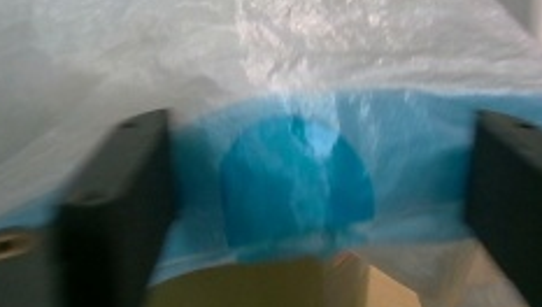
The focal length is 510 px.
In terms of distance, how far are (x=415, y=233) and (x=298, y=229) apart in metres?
0.030

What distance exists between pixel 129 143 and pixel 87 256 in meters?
0.023

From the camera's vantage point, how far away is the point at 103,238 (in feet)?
0.228

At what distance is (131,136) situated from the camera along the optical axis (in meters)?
0.090

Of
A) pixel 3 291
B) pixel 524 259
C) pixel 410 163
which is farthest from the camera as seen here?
pixel 410 163

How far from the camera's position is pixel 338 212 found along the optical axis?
0.316 ft

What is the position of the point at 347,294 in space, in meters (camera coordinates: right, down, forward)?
(0.035, 0.063, 0.233)

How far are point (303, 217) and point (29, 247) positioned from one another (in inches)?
1.82

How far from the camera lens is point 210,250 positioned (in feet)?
0.346

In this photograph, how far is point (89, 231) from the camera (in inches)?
2.73

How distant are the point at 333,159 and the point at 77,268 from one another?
0.048 m

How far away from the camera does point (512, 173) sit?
8.5 centimetres

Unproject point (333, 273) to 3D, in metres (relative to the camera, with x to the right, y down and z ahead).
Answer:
(0.026, 0.049, 0.215)

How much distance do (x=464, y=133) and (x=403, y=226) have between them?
0.078 feet

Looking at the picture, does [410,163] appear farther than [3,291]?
Yes

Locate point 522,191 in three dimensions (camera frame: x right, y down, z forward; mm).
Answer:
(41, 6, 83)

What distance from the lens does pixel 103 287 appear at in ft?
0.235

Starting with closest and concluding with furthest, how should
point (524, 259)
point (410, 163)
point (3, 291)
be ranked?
point (3, 291) < point (524, 259) < point (410, 163)

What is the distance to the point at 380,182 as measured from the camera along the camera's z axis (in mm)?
103

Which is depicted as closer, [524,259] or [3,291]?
[3,291]

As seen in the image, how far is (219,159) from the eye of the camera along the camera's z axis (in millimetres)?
101

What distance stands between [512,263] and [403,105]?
0.128 ft
